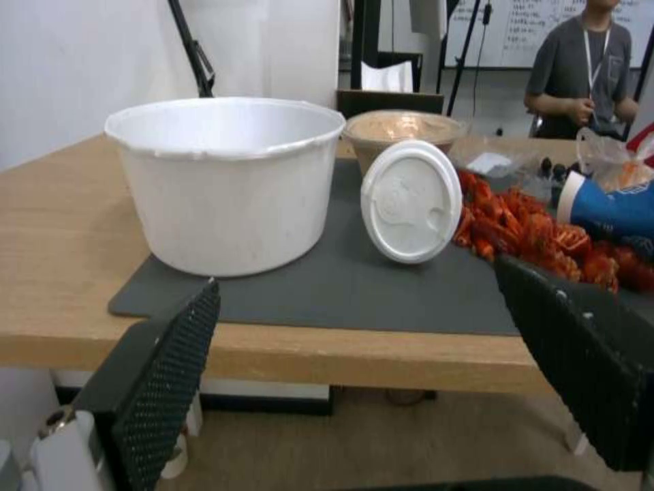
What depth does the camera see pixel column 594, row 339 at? Approximately 3.0 in.
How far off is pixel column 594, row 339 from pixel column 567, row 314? Approximately 0.3 in.
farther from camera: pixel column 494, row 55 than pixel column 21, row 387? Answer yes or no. Yes.
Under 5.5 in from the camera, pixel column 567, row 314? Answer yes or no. Yes.
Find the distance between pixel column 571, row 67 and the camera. Approximately 68.2 in.
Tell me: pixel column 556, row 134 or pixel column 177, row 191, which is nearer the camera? Pixel column 177, row 191.
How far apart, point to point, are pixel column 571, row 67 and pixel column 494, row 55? Approximately 29.5 in.
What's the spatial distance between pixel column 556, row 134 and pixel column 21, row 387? Approximately 95.6 in.
